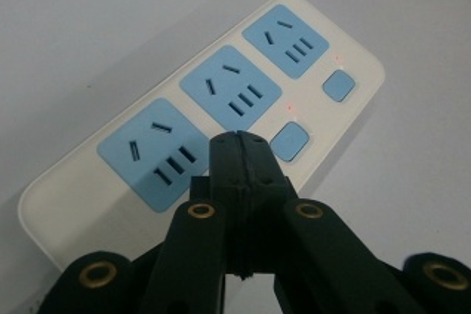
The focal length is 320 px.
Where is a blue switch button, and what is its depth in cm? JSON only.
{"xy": [291, 141], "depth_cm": 13.5}
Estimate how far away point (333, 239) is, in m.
0.06
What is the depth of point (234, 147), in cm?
9.4
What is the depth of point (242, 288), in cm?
13.6
